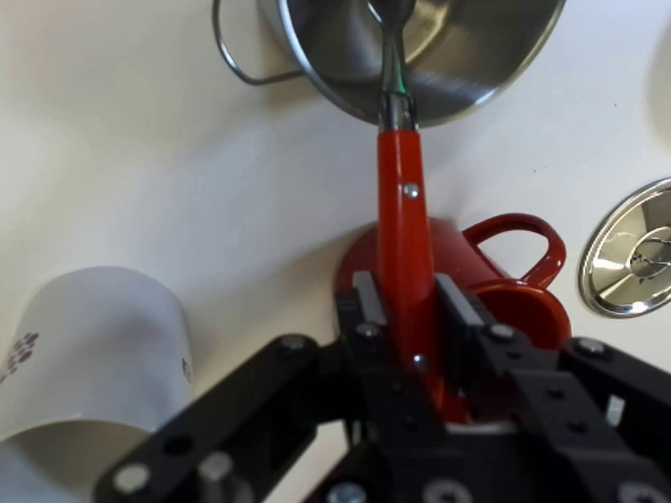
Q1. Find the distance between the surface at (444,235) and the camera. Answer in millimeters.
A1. ~248 mm.

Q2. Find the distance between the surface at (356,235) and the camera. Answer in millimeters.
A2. ~267 mm.

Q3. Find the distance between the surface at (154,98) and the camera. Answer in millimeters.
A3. ~211 mm.

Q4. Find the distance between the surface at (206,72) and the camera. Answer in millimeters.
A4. ~212 mm.

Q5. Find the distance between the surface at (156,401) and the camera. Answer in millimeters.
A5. ~180 mm.

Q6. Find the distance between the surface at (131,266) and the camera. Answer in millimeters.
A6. ~243 mm.

